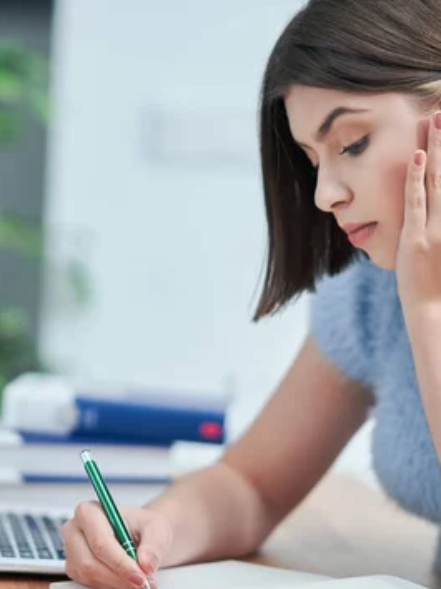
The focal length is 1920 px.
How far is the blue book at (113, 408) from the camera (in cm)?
209.0
